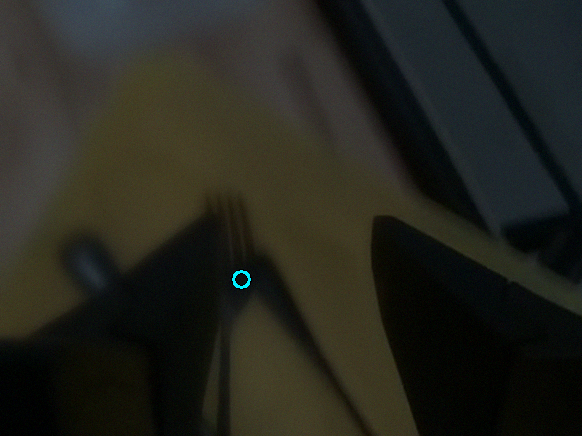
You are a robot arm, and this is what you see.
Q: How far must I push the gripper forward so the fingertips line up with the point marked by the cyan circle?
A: Roughly 11.5 centimetres.
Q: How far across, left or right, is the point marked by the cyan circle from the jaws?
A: 1.5 centimetres to the left.
